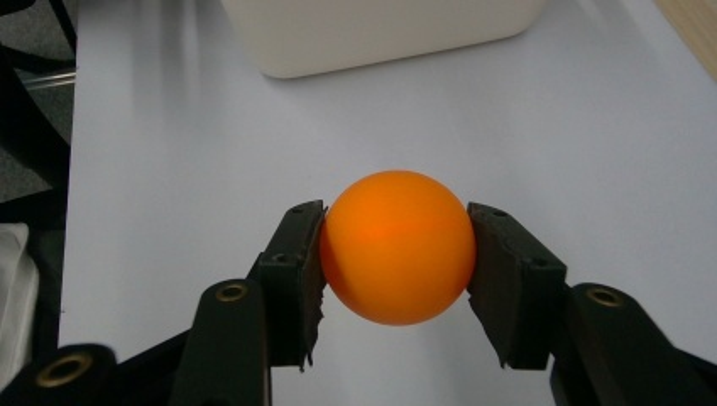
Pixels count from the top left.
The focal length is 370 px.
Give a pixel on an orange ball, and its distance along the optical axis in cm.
(398, 249), 7.5 cm
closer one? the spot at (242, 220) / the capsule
Not found
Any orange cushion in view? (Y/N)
N
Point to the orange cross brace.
Can't see any orange cross brace
